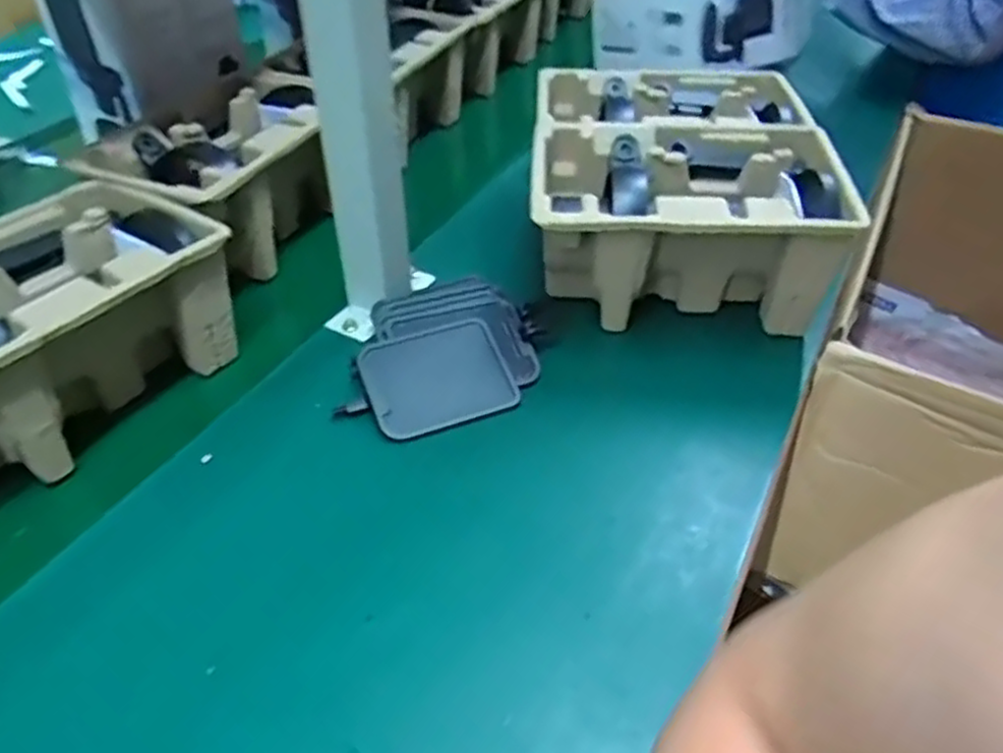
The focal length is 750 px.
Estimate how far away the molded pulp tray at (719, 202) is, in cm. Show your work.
Edges: (529, 215), (869, 215)
True size: about 28.6 cm
Size in pixels = 869 - 529 = 340 px
Distance = focal length * true size / size in pixels = 750 * 28.6 / 340 = 63.1 cm
